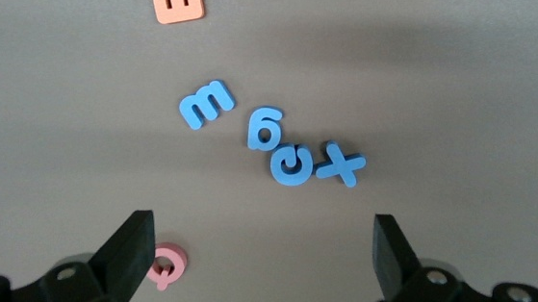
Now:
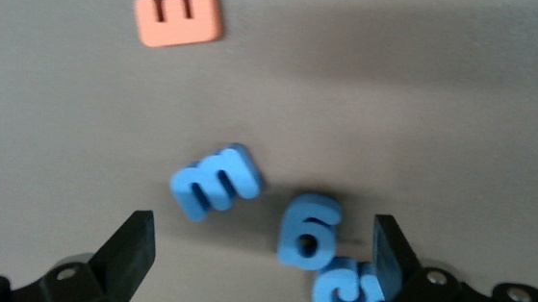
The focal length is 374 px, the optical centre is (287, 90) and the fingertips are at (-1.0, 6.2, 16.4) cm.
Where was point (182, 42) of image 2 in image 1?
[182, 20]
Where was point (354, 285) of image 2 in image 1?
[294, 156]
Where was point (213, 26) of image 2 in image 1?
[200, 10]
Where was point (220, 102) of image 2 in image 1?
[207, 54]
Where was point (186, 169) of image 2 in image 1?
[188, 97]
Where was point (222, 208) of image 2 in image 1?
[212, 118]
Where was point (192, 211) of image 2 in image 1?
[193, 122]
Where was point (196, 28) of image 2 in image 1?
[190, 11]
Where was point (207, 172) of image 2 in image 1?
[201, 97]
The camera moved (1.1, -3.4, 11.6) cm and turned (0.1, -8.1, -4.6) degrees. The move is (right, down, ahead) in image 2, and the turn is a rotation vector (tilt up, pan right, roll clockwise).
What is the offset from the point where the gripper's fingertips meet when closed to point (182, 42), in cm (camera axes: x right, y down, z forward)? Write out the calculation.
Match in image 1: (182, 20)
Lens distortion: small
With the camera's turn undone = (182, 20) rotated by (-0.1, 8.1, 4.6) degrees = (243, 17)
Parallax in x = 243 - 182 = 61 px
Pixels from centre = 243 - 287 = -44 px
Depth = (focal length * move right - pixels from centre * move ahead) / parallax = (374 * 1.1 - (-44) * 11.6) / 61 = (411.4 - (-510.4)) / 61 = 921.8 / 61 = 15.1 cm
Right of the camera = (x - centre x) * depth / focal length = (182 - 287) * 15.1 / 374 = -4.2 cm
Down from the camera = (y - centre y) * depth / focal length = (42 - 90) * 15.1 / 374 = -1.9 cm
Offset = (right, down, depth) - fingertips = (-4.2, -1.9, 15.1) - (-1.0, 6.2, 16.4) = (-3.2, -8.1, -1.3) cm
Between the fingers? no
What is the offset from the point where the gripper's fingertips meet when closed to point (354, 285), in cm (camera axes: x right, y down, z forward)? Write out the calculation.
Match in image 1: (294, 156)
Lens distortion: small
With the camera's turn undone = (294, 156) rotated by (-0.1, 8.1, 4.6) degrees = (342, 160)
Parallax in y = 160 - 285 = -125 px
Pixels from centre = 160 - 90 = 70 px
Depth = (focal length * move down - pixels from centre * move ahead) / parallax = (374 * (-3.4) - 70 * 11.6) / (-125) = (-1271.6 - 812) / (-125) = -2083.6 / (-125) = 16.7 cm
Right of the camera = (x - centre x) * depth / focal length = (354 - 287) * 16.7 / 374 = 3.0 cm
Down from the camera = (y - centre y) * depth / focal length = (285 - 90) * 16.7 / 374 = 8.7 cm
Offset = (right, down, depth) - fingertips = (3.0, 8.7, 16.7) - (-1.0, 6.2, 16.4) = (4.0, 2.5, 0.3) cm
Between the fingers? no
